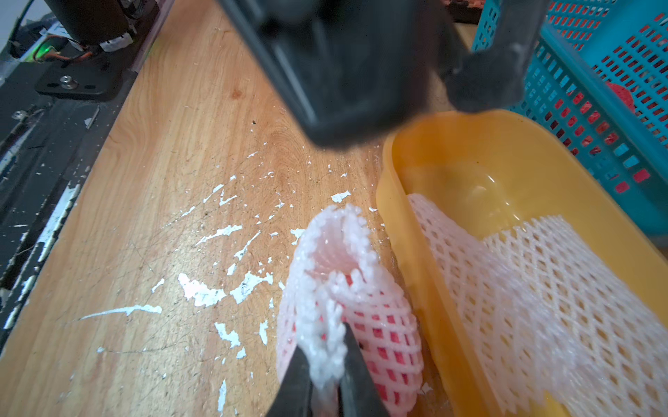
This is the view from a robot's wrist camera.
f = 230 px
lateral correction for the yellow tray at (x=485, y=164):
right
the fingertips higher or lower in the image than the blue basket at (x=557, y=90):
lower
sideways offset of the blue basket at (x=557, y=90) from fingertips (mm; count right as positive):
209
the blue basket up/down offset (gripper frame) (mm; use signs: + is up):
79
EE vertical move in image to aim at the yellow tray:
up
